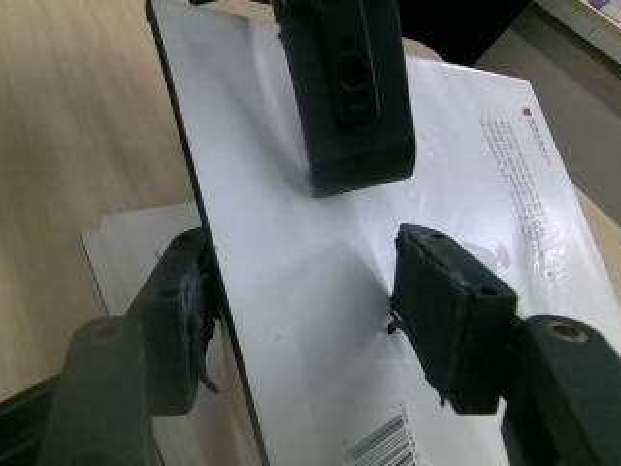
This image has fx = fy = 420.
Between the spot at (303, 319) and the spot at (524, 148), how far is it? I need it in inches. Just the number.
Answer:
5.9
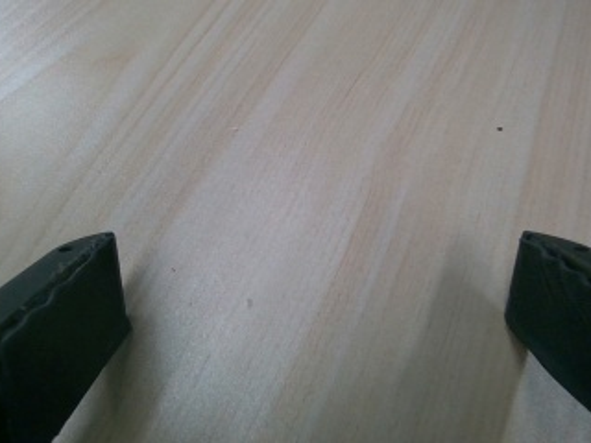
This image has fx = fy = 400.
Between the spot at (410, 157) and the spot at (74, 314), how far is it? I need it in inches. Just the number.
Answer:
3.9
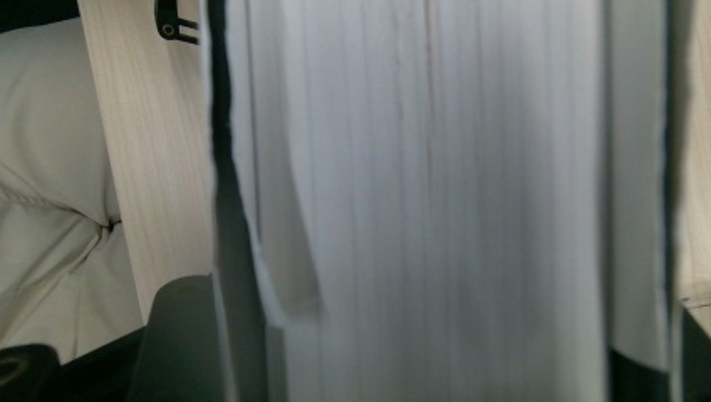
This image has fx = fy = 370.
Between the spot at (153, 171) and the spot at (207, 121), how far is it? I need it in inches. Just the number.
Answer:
1.9
